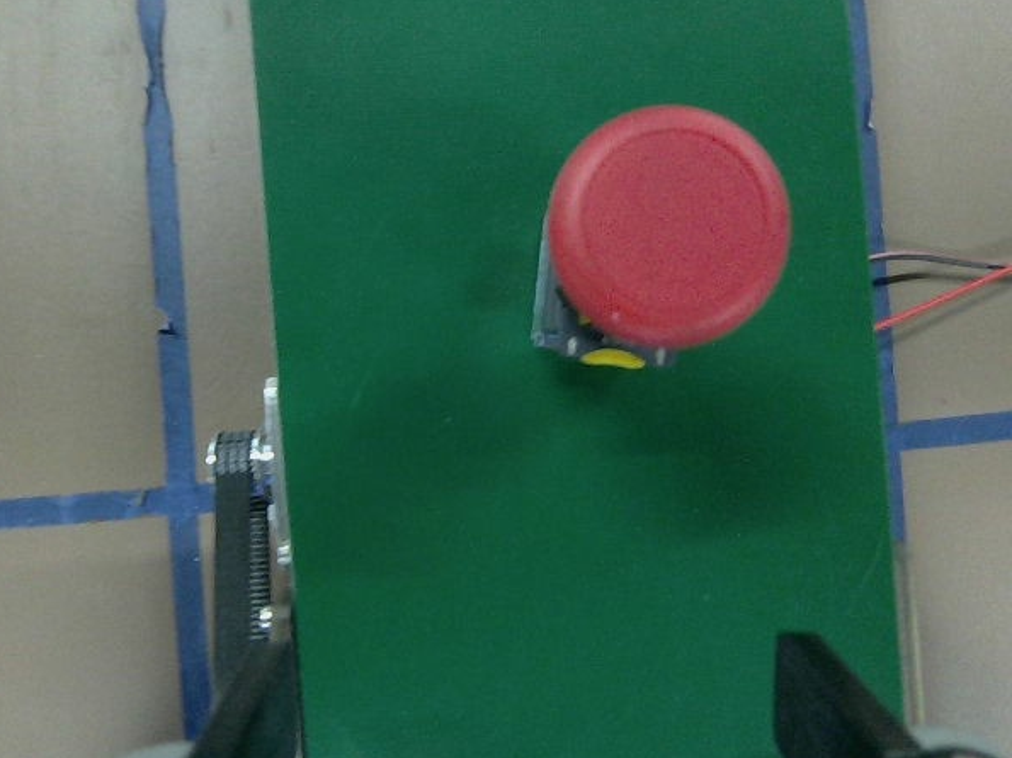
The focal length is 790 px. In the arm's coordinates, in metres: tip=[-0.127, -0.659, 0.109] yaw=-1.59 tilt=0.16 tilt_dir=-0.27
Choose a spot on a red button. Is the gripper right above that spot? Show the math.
Red button: pixel (669, 201)
Going straight down, the gripper lands at: (514, 611)
Offset right in the image ≈ 0.022 m
Offset up in the image ≈ 0.083 m
Image right, in the arm's axes = (cos(yaw), sin(yaw)) = (cos(-1.59), sin(-1.59)) = (-0.019, -1.000)
Image up, in the arm's axes = (-sin(yaw), cos(yaw)) = (1.000, -0.019)
Move = offset right · image right + offset up · image up = 0.022 · (-0.019, -1.000) + 0.083 · (1.000, -0.019) = (0.083, -0.024) m
Target = tip + move = (-0.127, -0.659) + (0.083, -0.024) = (-0.044, -0.683) m
Distance to move = √(0.083² + (-0.024)²) = 0.086 m
Lined up (within 0.02 m)? 0.086 ≥ 0.02, so no
